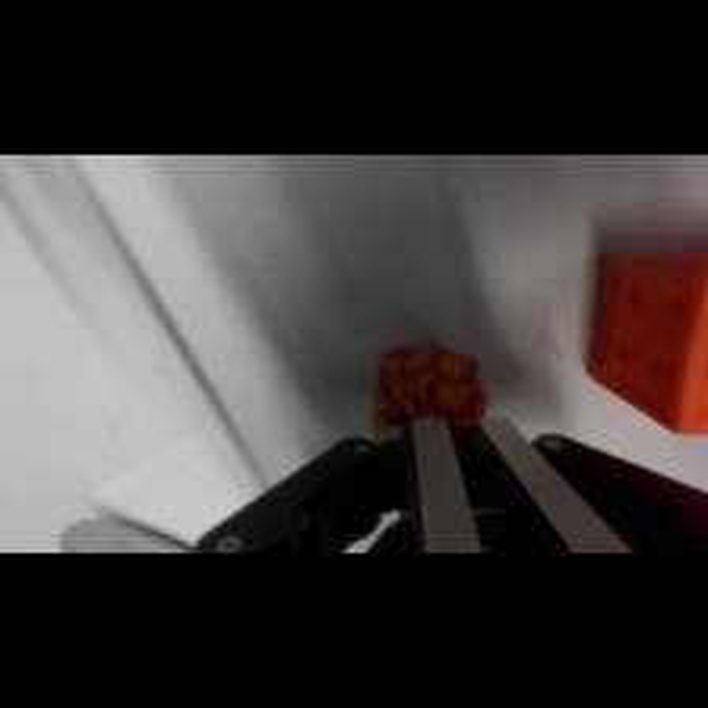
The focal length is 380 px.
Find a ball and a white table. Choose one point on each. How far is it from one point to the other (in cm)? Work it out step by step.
Ball: at (428, 384), depth: about 13.7 cm
White table: at (238, 317), depth: about 16.6 cm
Gap in the image plane: about 8.1 cm
Depth gap = 16.6 - 13.7 = 2.9 cm
Total distance = sqrt(gap in the image plane^2 + depth gap^2) = sqrt(8.1^2 + 2.9^2) = 8.6 cm
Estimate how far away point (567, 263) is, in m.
0.15
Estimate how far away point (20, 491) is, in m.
0.20
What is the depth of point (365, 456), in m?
0.10
